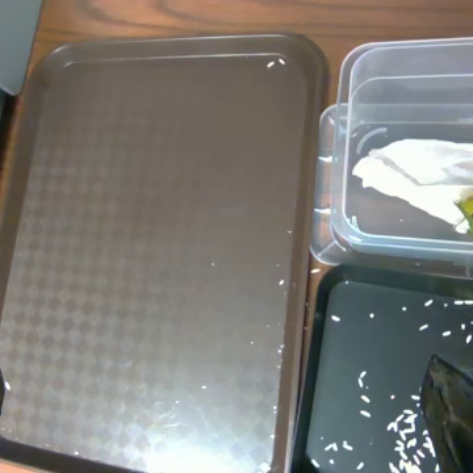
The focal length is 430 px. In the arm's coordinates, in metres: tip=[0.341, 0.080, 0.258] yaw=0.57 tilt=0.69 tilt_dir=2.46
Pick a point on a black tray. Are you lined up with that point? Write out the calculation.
Black tray: at (377, 346)
Spot straight below the gripper: (289, 348)
Gap right in the picture: about 0.068 m
Gap up in the picture: about 0.003 m
Picture right, in the arm's axes = (cos(yaw), sin(yaw)) = (cos(0.57), sin(0.57)) = (0.842, 0.540)
Picture up, in the arm's axes = (-sin(yaw), cos(yaw)) = (-0.540, 0.842)
Move = gap right * picture right + gap up * picture up = 0.068 * (0.842, 0.540) + 0.003 * (-0.540, 0.842) = (0.056, 0.039) m
Target = tip + move = (0.341, 0.080) + (0.056, 0.039) = (0.397, 0.119) m
Length of the move = sqrt(0.056^2 + 0.039^2) = 0.068 m
Lined up (within 0.02 m)? 0.068 >= 0.02, so no
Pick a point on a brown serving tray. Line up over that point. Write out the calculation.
Brown serving tray: at (145, 291)
Spot straight below the gripper: (289, 348)
Gap right in the picture: about -0.126 m
Gap up in the picture: about 0.049 m
Picture right, in the arm's axes = (cos(yaw), sin(yaw)) = (cos(0.57), sin(0.57)) = (0.842, 0.540)
Picture up, in the arm's axes = (-sin(yaw), cos(yaw)) = (-0.540, 0.842)
Move = gap right * picture right + gap up * picture up = -0.126 * (0.842, 0.540) + 0.049 * (-0.540, 0.842) = (-0.133, -0.027) m
Target = tip + move = (0.341, 0.080) + (-0.133, -0.027) = (0.208, 0.053) m
Length of the move = sqrt((-0.133)^2 + (-0.027)^2) = 0.136 m
Lined up already (within 0.02 m)? 0.136 >= 0.02, so no
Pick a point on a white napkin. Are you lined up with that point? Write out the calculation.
White napkin: at (425, 171)
Spot straight below the gripper: (289, 348)
Gap right in the picture: about 0.109 m
Gap up in the picture: about 0.132 m
Picture right, in the arm's axes = (cos(yaw), sin(yaw)) = (cos(0.57), sin(0.57)) = (0.842, 0.540)
Picture up, in the arm's axes = (-sin(yaw), cos(yaw)) = (-0.540, 0.842)
Move = gap right * picture right + gap up * picture up = 0.109 * (0.842, 0.540) + 0.132 * (-0.540, 0.842) = (0.020, 0.170) m
Target = tip + move = (0.341, 0.080) + (0.020, 0.170) = (0.361, 0.250) m
Length of the move = sqrt(0.020^2 + 0.170^2) = 0.171 m
Lined up (within 0.02 m)? 0.171 >= 0.02, so no
